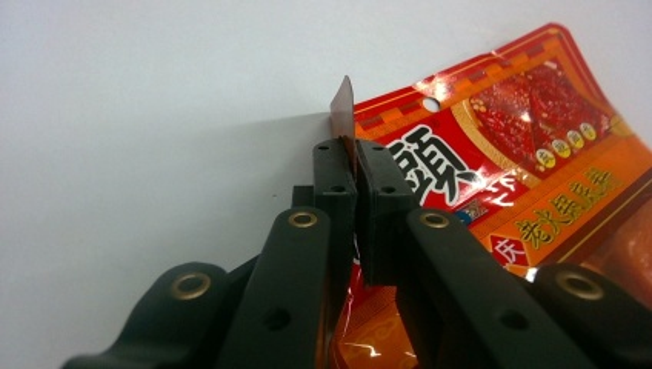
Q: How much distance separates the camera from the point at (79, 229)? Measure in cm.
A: 8.4 cm
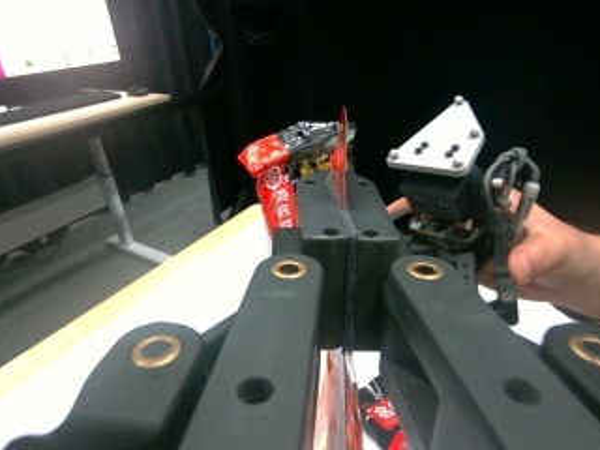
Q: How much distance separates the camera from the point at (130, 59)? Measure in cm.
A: 223.1 cm
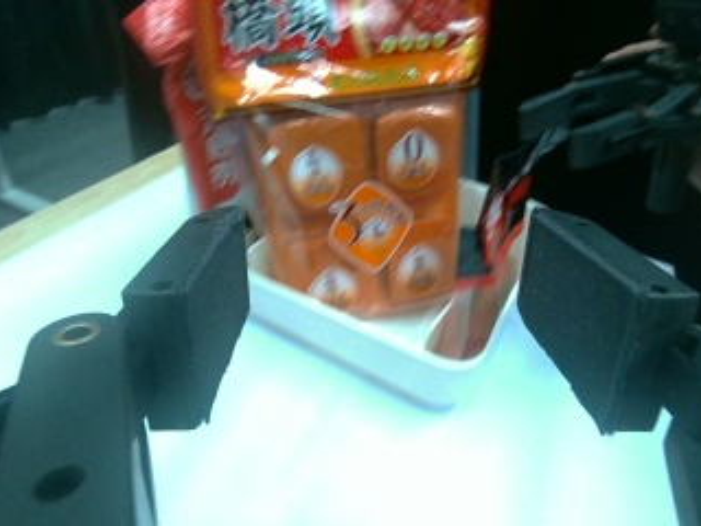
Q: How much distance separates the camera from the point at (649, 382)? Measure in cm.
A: 7.7 cm
